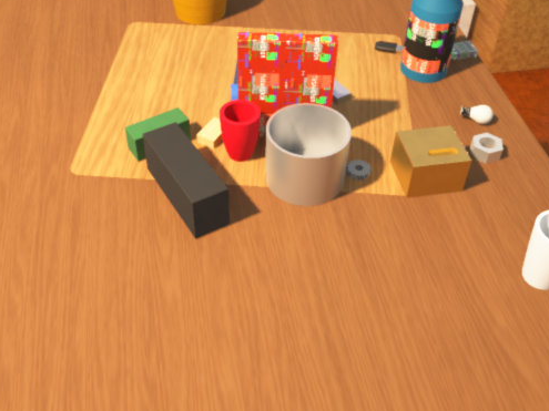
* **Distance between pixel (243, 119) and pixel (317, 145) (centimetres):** 9.1 centimetres
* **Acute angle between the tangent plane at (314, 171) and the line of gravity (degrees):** 1 deg
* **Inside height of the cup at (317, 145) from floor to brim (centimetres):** 6.5 centimetres
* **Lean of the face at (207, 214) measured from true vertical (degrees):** 0 deg
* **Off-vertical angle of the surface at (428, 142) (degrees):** 90 deg
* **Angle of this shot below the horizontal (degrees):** 46 deg
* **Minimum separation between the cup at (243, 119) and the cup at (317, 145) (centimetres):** 1.6 centimetres
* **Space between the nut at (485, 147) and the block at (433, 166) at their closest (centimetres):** 3.2 centimetres
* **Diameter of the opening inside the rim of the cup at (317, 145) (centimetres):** 8.4 centimetres
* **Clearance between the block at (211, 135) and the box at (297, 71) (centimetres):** 1.0 centimetres
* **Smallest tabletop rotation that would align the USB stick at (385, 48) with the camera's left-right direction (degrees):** 14 deg
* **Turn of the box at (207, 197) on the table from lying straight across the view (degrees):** 58 deg
